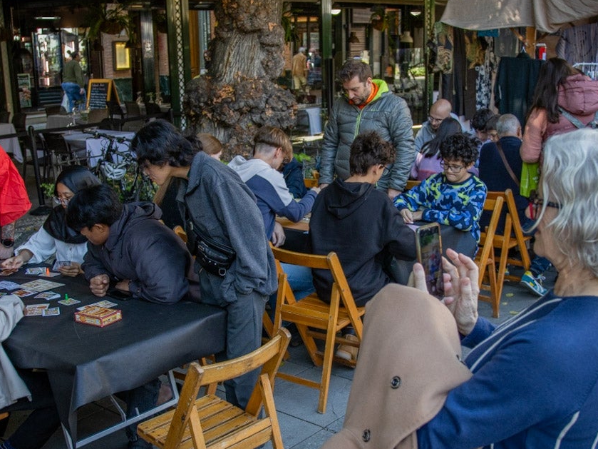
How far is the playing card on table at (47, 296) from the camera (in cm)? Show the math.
Endpoints: (34, 298), (59, 293)
Physical size ≈ 12.9 cm
Size in pixels = √((59 − 34)² + (298 − 293)²) = 25 px
Focal length ≈ 740 px
Depth = focal length × physical size / size in pixels = 740 × 12.9 / 25 = 381.8 cm
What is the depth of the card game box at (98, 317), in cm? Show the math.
Endpoints: (74, 312), (121, 320)
Physical size ≈ 21.0 cm
Size in pixels = √((121 − 74)² + (320 − 312)²) = 48 px
Depth = focal length × physical size / size in pixels = 740 × 21.0 / 48 = 323.8 cm
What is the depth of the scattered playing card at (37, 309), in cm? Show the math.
Endpoints: (23, 310), (47, 309)
Physical size ≈ 11.3 cm
Size in pixels = √((47 − 23)² + (310 − 309)²) = 24 px
Depth = focal length × physical size / size in pixels = 740 × 11.3 / 24 = 348.4 cm
